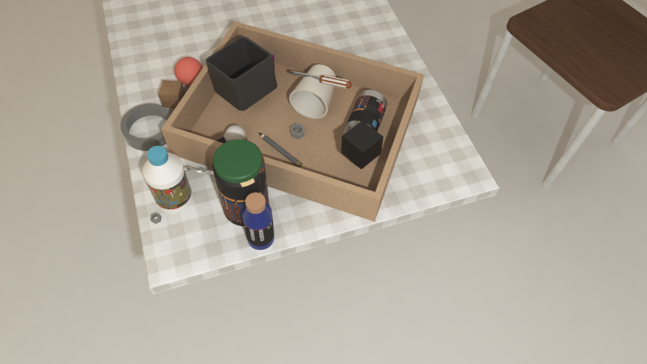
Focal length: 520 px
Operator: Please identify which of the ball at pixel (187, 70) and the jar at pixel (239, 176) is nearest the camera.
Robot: the jar
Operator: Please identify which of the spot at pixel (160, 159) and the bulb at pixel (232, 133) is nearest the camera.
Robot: the spot at pixel (160, 159)
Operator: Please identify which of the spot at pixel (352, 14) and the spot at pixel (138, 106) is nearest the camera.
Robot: the spot at pixel (138, 106)
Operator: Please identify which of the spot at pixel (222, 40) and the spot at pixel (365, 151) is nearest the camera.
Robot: the spot at pixel (365, 151)
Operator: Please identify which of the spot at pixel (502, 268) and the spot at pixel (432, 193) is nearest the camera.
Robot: the spot at pixel (432, 193)
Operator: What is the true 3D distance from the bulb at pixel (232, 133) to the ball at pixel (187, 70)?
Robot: about 7.0 inches
